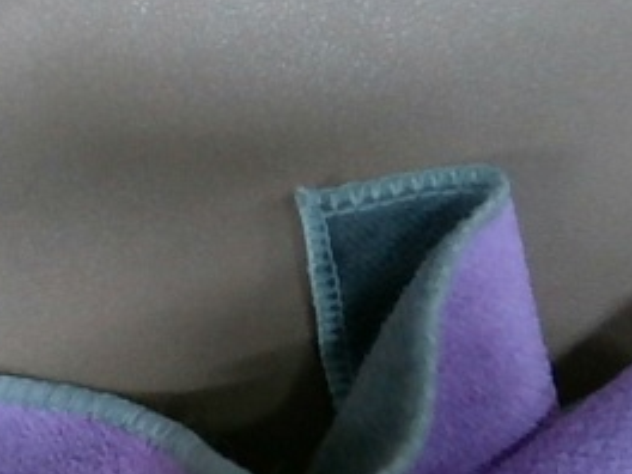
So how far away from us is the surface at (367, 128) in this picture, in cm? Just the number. 19.0
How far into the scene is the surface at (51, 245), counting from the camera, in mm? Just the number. 189
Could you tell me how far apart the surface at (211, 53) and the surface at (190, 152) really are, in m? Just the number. 0.020
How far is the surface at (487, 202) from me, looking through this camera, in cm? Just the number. 18.9
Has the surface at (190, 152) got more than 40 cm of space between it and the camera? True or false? false
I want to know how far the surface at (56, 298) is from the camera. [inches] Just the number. 7.5
